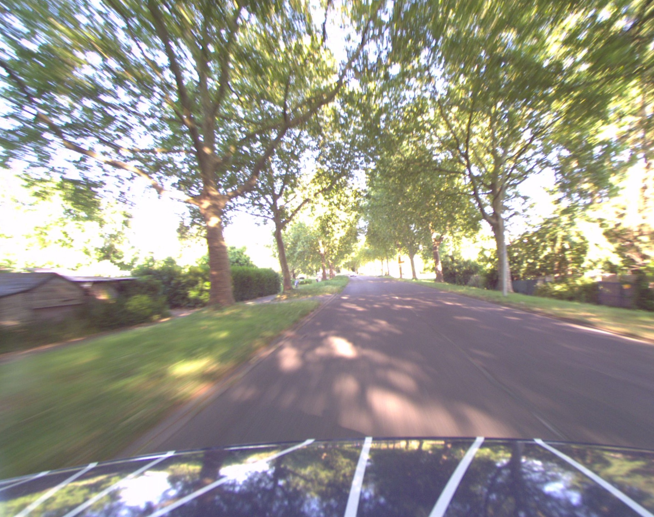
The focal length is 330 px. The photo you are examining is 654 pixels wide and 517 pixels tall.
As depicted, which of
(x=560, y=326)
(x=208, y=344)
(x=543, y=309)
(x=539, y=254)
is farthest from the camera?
(x=539, y=254)

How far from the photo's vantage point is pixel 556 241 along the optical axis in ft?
67.2

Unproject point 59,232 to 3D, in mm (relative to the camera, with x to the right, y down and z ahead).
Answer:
(-32688, -3067, 46065)

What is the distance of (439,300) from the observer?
652 inches

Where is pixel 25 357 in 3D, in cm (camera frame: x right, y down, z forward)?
(-876, 296, 1089)

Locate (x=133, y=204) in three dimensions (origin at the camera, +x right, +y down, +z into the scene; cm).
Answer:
(-974, -272, 1861)

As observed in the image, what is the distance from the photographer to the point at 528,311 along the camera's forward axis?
10513 mm

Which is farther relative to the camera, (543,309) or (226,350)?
(543,309)

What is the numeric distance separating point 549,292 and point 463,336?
1819cm

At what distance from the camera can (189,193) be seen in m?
19.9

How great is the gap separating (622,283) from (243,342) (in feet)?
65.9

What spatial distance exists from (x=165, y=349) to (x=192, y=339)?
3.23 ft

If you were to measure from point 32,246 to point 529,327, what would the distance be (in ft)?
192

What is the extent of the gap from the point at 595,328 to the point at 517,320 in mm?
2214

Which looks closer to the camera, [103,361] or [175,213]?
[103,361]

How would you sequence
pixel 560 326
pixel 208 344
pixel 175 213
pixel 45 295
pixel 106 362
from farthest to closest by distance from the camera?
pixel 175 213 → pixel 45 295 → pixel 560 326 → pixel 208 344 → pixel 106 362

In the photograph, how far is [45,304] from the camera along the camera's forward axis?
1280 centimetres

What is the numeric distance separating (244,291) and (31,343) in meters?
17.1

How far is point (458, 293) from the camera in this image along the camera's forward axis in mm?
19609

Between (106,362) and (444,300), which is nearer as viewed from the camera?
(106,362)

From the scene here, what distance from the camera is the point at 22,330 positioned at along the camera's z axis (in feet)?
38.2

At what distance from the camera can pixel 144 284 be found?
17.9 metres

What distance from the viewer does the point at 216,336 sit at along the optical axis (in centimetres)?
835
